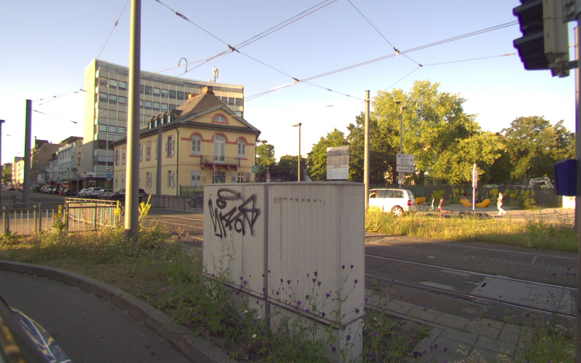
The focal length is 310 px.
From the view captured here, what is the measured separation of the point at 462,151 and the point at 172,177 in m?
46.6

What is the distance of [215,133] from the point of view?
124 ft

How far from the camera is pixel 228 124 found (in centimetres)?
3862

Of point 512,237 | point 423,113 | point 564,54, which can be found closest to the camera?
point 564,54

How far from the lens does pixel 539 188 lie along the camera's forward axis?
3721 cm

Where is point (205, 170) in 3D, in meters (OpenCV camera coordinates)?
(-10.24, -1.27, 37.17)

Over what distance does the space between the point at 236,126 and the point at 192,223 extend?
27.7 meters

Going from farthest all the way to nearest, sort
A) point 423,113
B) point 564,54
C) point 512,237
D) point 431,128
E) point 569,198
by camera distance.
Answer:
point 423,113
point 431,128
point 569,198
point 512,237
point 564,54

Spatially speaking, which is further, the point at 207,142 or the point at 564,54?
the point at 207,142

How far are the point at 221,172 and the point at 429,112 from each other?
39462 millimetres

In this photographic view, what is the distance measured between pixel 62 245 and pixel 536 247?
1150cm

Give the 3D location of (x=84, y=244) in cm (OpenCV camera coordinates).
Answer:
(-459, 135, 683)

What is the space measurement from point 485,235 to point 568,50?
8291mm

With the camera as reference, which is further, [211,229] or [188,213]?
[188,213]

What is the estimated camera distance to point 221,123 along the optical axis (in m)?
38.1

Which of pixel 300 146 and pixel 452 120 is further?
pixel 452 120

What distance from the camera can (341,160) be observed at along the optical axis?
191ft

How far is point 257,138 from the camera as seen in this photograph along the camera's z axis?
4089cm

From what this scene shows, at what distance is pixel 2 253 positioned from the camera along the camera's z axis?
20.6 ft

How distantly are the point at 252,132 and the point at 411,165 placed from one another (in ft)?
67.2

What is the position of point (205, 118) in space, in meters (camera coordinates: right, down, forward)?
(-10.32, -7.42, 37.23)

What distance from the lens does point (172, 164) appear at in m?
37.0

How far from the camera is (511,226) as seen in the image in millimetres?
11428
